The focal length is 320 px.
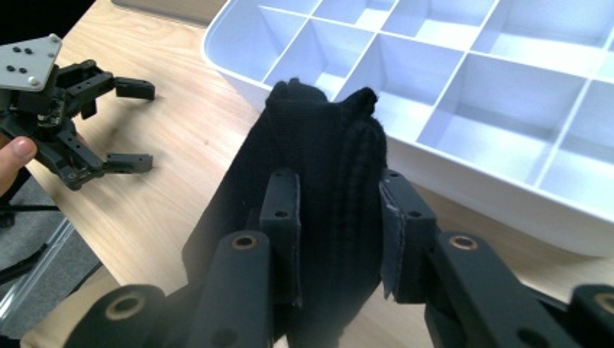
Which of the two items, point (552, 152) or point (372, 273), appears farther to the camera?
point (552, 152)

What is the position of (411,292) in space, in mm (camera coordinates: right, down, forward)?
(26, 29, 77)

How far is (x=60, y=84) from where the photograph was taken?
310mm

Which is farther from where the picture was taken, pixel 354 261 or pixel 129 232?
pixel 129 232

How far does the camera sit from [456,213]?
0.207m

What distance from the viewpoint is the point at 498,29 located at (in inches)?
9.22

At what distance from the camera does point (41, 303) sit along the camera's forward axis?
130.7 centimetres

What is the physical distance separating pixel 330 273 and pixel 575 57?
0.807 feet

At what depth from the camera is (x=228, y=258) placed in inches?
2.50

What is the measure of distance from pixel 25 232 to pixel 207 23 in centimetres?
178.7

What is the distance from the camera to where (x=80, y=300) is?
0.380 meters

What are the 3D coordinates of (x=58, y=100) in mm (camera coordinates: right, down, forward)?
(-230, -68, 290)

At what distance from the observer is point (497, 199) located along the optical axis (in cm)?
15.6

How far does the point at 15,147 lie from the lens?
0.824ft

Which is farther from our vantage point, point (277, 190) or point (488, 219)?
point (488, 219)

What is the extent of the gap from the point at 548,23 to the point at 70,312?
55.9 centimetres

